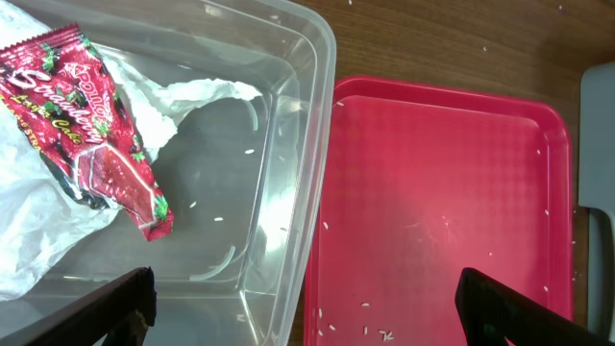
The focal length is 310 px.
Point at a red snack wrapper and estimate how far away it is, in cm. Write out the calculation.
Location: (59, 94)
Opposite edges: (45, 161), (131, 118)
Apparent size = √((131 - 45)² + (161 - 118)²) = 96 px
True size ≈ 5.5 cm
Distance from the camera = focal length · true size / apparent size = 310 · 5.5 / 96 = 17.8 cm
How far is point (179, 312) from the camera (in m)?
0.226
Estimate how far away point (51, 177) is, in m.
0.191
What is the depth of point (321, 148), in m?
0.158
